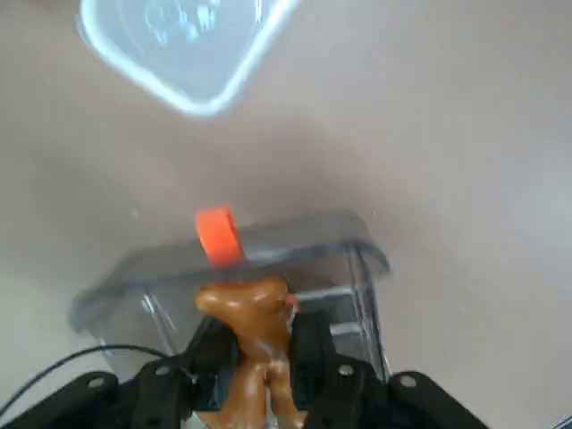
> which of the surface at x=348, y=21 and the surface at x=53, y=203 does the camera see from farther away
surface at x=53, y=203
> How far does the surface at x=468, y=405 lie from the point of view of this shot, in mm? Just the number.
343
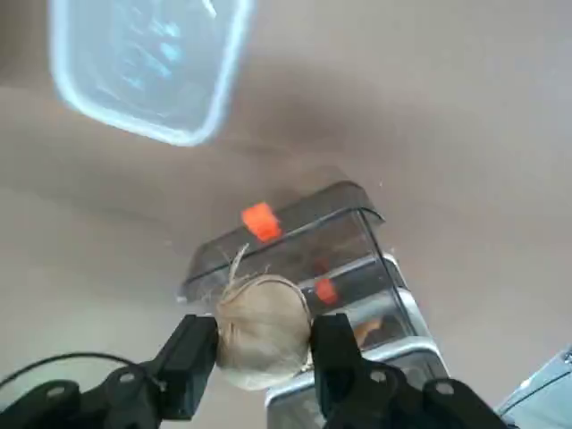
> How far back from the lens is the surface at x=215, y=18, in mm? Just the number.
218
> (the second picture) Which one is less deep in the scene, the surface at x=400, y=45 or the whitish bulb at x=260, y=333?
whitish bulb at x=260, y=333
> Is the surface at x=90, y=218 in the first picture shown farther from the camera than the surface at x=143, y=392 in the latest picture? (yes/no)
yes
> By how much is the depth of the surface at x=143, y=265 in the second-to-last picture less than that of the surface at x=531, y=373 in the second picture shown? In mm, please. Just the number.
117
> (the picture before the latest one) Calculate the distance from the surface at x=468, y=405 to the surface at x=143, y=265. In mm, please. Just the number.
342
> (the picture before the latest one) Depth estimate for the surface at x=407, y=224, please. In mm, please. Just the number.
274
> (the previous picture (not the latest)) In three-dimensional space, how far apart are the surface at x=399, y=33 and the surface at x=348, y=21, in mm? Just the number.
34
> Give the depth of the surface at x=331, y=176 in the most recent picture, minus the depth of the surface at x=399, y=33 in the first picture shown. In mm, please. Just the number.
52
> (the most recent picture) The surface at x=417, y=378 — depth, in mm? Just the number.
217
